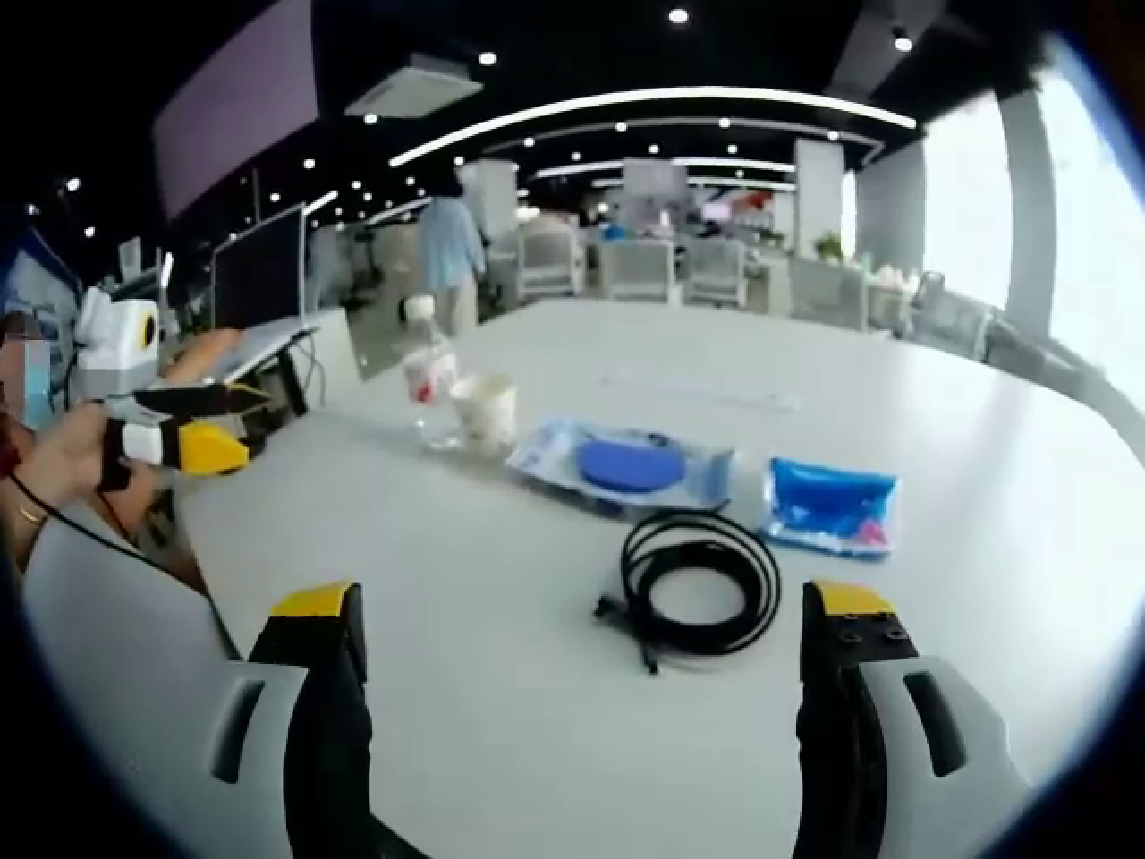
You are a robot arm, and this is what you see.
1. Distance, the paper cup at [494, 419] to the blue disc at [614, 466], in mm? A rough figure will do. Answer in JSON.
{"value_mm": 127}
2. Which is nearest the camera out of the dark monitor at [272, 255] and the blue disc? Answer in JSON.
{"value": "blue disc"}
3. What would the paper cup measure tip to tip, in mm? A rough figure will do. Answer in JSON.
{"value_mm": 89}
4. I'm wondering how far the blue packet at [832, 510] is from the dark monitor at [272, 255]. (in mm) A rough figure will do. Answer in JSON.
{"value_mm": 949}
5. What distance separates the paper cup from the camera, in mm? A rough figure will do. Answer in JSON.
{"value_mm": 375}
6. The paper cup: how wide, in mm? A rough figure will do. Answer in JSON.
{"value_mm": 59}
